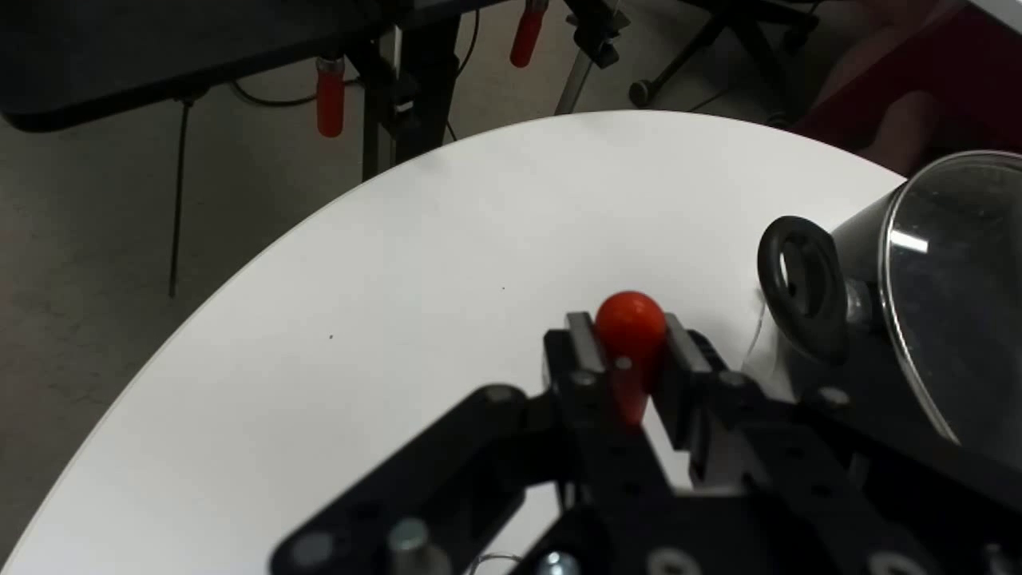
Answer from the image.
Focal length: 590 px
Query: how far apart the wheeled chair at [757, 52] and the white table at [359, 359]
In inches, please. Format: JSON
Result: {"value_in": 63.3}
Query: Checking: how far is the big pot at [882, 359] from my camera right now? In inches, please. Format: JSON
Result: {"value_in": 12.4}
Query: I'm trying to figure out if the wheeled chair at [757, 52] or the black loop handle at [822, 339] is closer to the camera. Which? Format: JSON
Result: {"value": "black loop handle"}
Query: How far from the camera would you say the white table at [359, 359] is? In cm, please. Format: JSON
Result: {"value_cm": 34.5}
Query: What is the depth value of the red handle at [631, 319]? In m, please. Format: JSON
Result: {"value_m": 0.156}
